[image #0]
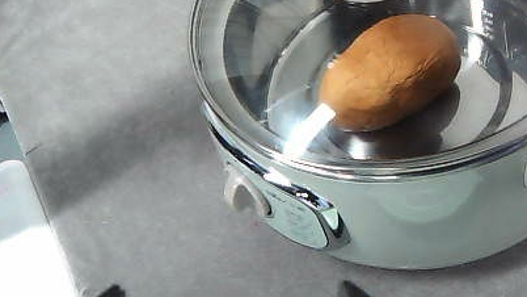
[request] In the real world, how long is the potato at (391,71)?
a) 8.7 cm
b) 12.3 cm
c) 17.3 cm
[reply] a
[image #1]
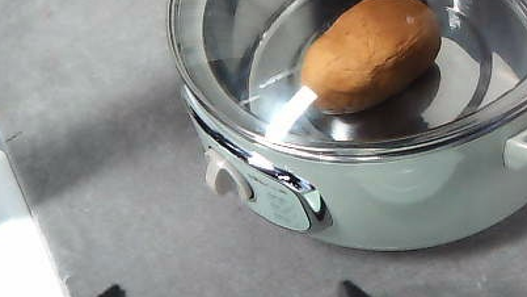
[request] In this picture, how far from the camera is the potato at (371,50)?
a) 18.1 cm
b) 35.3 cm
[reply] b
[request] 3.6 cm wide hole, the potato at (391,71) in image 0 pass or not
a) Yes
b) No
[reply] b
